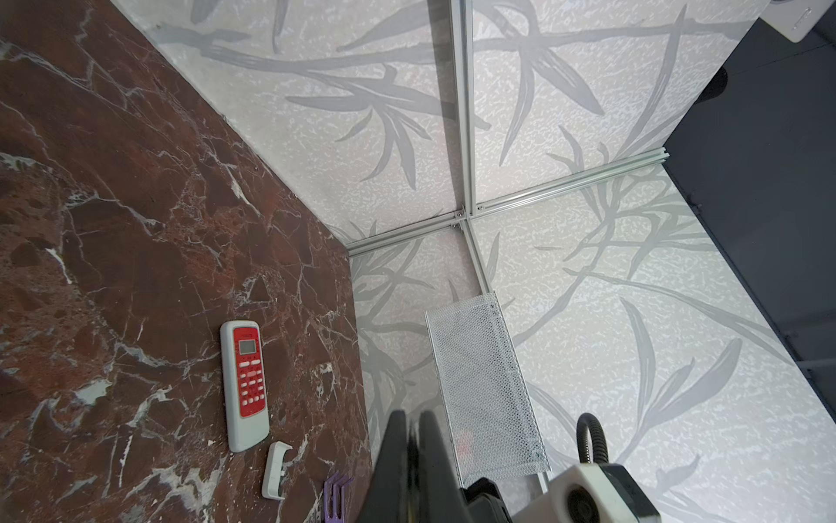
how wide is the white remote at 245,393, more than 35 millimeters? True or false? True.
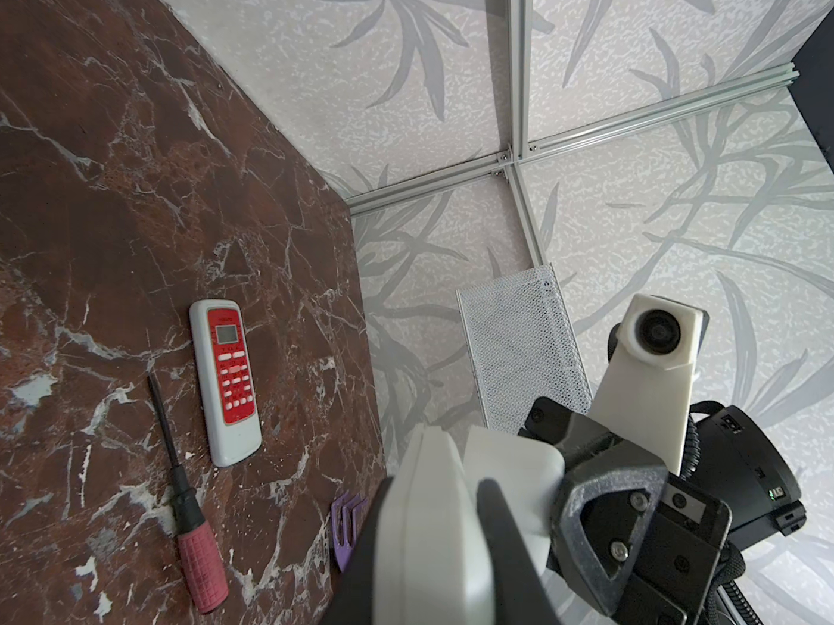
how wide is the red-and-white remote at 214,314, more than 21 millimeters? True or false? True.
